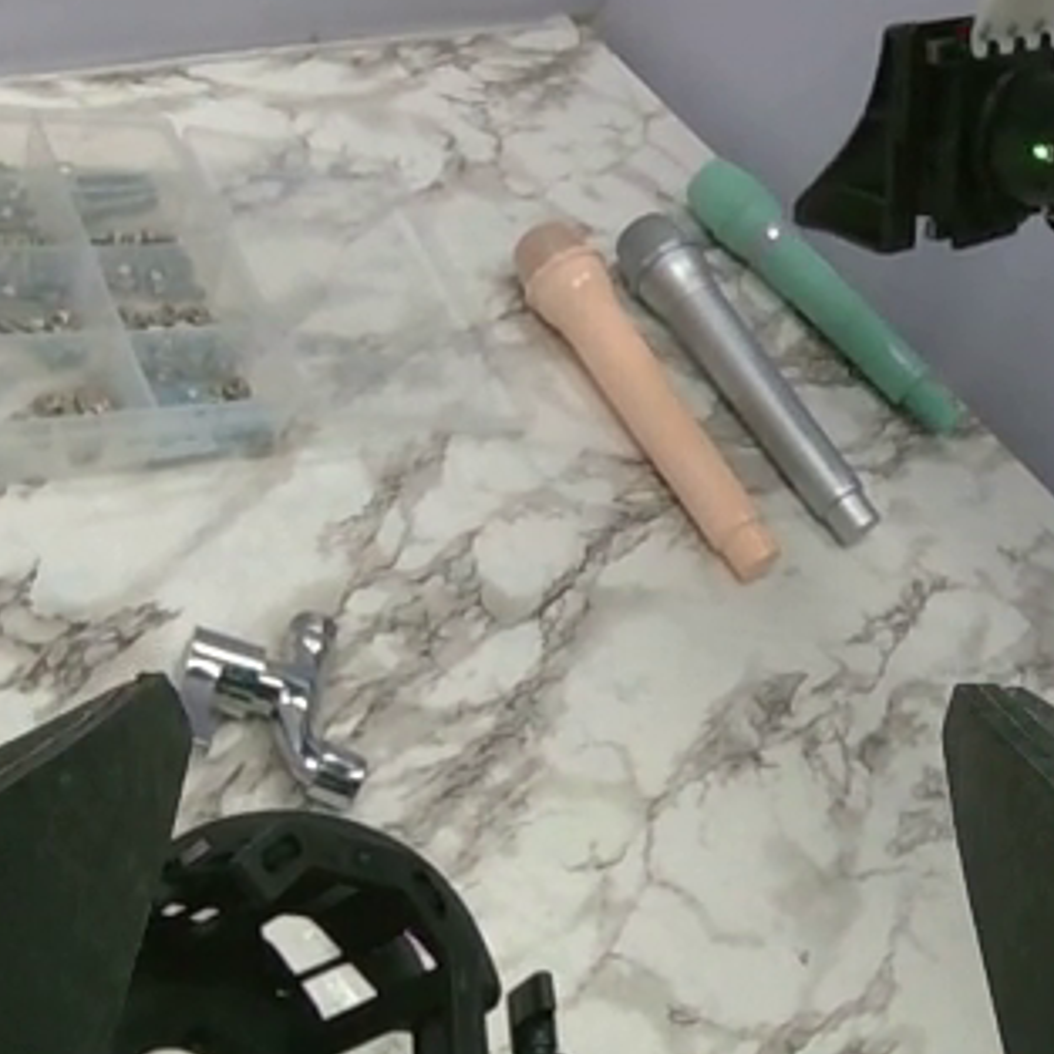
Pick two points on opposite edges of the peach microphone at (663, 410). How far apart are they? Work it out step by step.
True size ≈ 23.1 cm
Endpoints: (528, 231), (773, 557)
Size in the image = √((773 − 528)² + (557 − 231)²) = 408 px
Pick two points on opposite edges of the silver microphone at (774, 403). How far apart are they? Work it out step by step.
True size ≈ 23.1 cm
Endpoints: (629, 226), (874, 525)
Size in the image = √((874 − 629)² + (525 − 226)²) = 387 px
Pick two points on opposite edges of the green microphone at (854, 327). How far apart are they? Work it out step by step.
True size ≈ 23.4 cm
Endpoints: (699, 172), (954, 427)
Size in the image = √((954 − 699)² + (427 − 172)²) = 361 px
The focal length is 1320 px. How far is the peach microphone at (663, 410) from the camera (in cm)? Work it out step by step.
Distance from the camera = focal length × true size ÷ size in the image = 1320 × 23.1 ÷ 408 = 74.7 cm
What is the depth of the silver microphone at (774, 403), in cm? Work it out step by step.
Distance from the camera = focal length × true size ÷ size in the image = 1320 × 23.1 ÷ 387 = 78.8 cm
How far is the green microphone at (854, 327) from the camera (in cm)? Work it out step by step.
Distance from the camera = focal length × true size ÷ size in the image = 1320 × 23.4 ÷ 361 = 85.6 cm
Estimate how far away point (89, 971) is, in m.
0.12
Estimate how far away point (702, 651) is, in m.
0.65
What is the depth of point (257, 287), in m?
0.68
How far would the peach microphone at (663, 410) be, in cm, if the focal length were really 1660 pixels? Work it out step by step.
Distance from the camera = focal length × true size ÷ size in the image = 1660 × 23.1 ÷ 408 = 94.0 cm
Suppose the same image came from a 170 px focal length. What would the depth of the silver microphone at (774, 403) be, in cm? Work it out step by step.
Distance from the camera = focal length × true size ÷ size in the image = 170 × 23.1 ÷ 387 = 10.1 cm
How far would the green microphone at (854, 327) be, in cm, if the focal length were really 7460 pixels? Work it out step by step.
Distance from the camera = focal length × true size ÷ size in the image = 7460 × 23.4 ÷ 361 = 483.6 cm
